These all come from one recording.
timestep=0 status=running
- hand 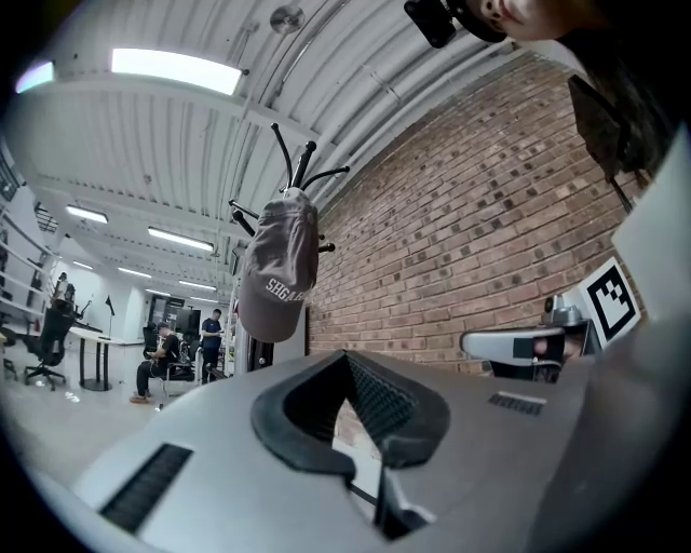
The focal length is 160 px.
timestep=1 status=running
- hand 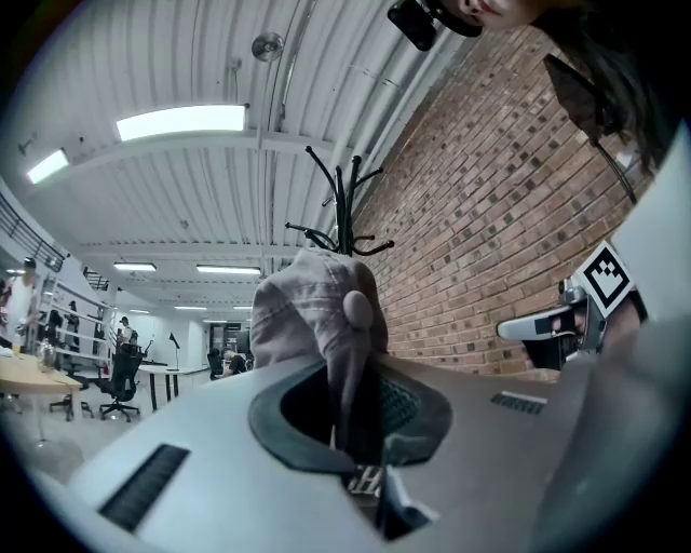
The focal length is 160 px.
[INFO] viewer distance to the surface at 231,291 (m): 3.09
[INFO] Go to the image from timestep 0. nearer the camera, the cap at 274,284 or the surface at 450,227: cap at 274,284
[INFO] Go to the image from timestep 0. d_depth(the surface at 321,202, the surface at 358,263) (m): 0.81
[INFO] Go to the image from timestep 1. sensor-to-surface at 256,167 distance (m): 1.48
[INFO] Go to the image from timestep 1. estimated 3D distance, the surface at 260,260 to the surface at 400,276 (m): 2.93
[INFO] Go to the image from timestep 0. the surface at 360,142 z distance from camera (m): 1.26
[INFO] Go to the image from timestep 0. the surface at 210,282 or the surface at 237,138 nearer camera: surface at 237,138
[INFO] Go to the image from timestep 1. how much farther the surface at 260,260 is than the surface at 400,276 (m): 1.95
